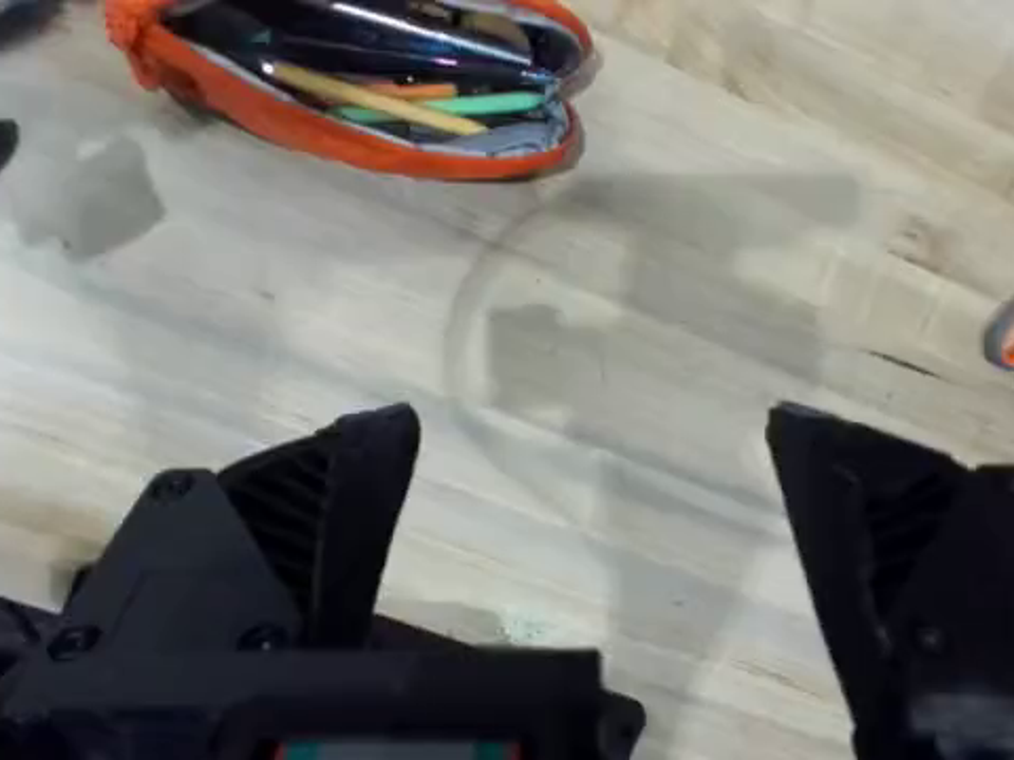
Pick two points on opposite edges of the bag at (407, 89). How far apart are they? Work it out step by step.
Real span: about 19.9 cm
Edges: (165, 89), (560, 89)
Span in pixels = 560 - 165 = 395 px
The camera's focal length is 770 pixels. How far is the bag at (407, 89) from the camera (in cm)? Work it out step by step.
Distance = focal length * real span / span in pixels = 770 * 19.9 / 395 = 38.8 cm
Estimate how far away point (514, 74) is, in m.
0.402
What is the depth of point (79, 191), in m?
0.431
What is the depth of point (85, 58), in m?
0.418
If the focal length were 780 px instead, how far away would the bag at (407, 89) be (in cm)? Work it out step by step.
Distance = focal length * real span / span in pixels = 780 * 19.9 / 395 = 39.3 cm
